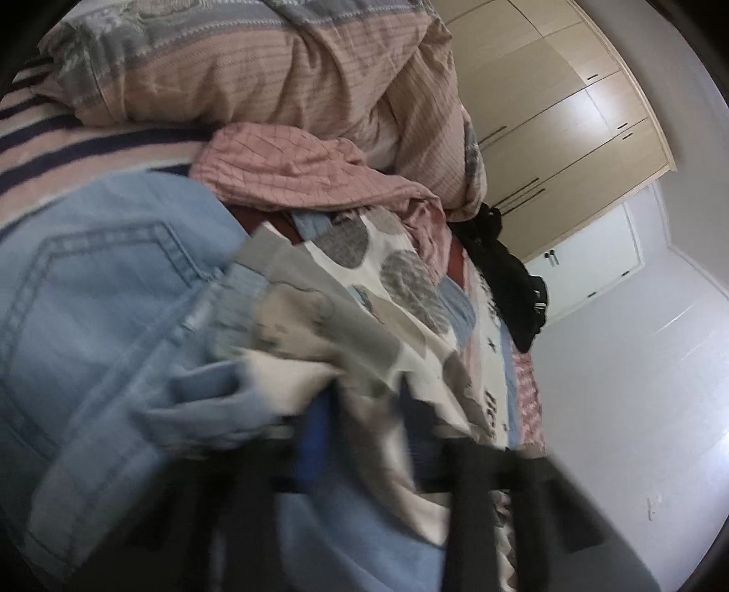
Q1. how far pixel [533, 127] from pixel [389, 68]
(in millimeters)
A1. 1699 millimeters

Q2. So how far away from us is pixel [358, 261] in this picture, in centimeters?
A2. 31.1 centimeters

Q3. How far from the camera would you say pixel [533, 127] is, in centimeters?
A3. 128.5 centimeters

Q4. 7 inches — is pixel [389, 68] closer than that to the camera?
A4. no

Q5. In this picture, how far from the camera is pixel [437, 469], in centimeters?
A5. 6.4 centimeters

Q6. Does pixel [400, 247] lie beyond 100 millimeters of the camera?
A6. yes

